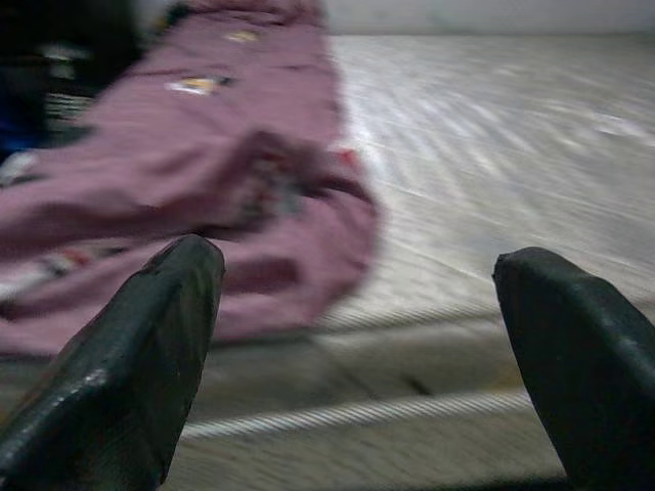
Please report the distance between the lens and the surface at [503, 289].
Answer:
The surface at [503, 289] sits about 101 millimetres away.
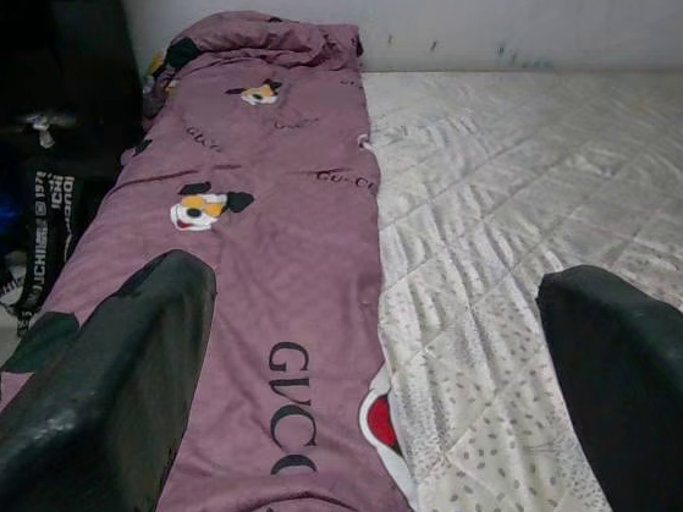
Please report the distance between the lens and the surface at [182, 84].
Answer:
The surface at [182, 84] sits about 1193 millimetres away.
